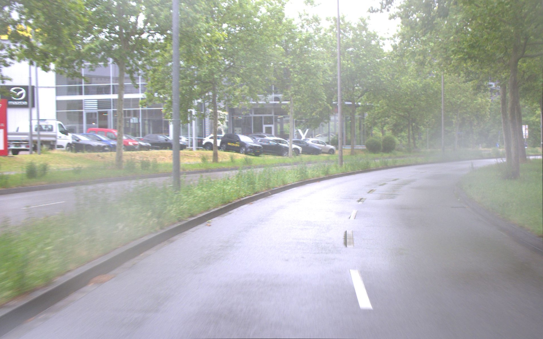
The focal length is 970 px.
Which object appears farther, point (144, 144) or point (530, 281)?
point (144, 144)

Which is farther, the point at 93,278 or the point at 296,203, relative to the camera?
the point at 296,203

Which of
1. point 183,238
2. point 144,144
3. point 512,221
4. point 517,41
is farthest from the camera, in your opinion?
point 144,144

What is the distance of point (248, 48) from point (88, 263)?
47429 mm

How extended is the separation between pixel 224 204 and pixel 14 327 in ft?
47.7

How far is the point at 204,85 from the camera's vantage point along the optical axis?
61.9 meters

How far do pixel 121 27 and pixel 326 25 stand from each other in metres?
34.6

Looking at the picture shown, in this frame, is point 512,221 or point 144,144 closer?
point 512,221

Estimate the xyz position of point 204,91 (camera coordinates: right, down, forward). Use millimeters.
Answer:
(-4326, -4924, 64227)

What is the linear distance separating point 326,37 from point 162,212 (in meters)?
59.4

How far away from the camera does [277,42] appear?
62830mm

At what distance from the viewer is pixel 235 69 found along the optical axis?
6075 centimetres

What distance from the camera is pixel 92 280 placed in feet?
35.1

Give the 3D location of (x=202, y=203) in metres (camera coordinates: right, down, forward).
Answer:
(-1.40, 0.79, 20.33)

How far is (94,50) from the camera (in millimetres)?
42225

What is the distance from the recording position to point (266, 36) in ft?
197

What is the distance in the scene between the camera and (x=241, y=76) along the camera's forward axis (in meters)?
64.3

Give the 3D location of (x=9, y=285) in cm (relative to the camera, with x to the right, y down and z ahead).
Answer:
(-249, 113, 925)

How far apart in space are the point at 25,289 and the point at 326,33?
68.0 meters

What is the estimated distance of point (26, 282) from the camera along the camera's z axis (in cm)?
948

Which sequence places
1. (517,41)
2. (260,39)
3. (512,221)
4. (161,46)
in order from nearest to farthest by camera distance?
(512,221), (517,41), (161,46), (260,39)

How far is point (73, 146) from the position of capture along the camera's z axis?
6508cm

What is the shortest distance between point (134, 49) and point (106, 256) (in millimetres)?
35512
